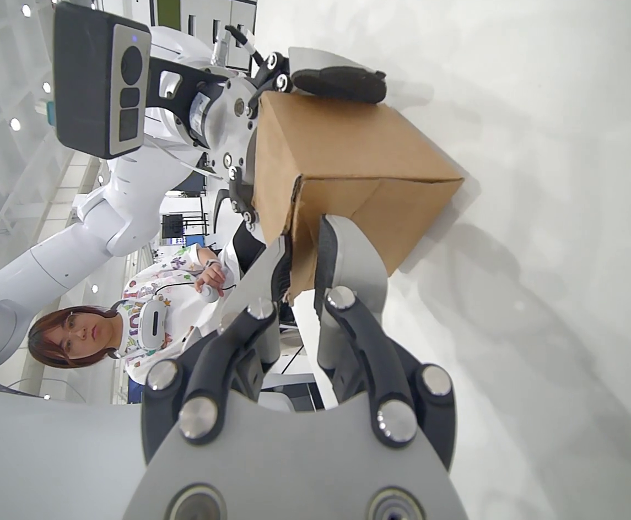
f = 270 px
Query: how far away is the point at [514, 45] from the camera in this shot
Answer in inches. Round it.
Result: 4 inches.
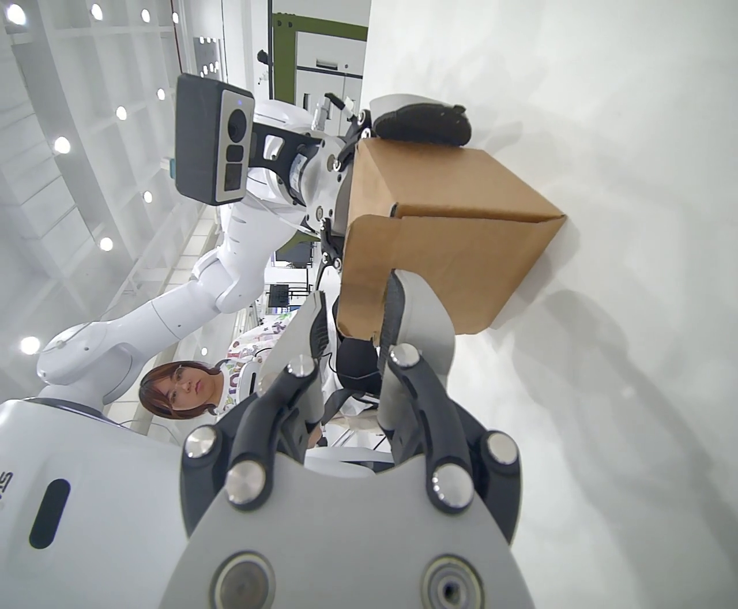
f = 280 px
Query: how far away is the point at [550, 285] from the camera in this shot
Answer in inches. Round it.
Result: 5 inches.
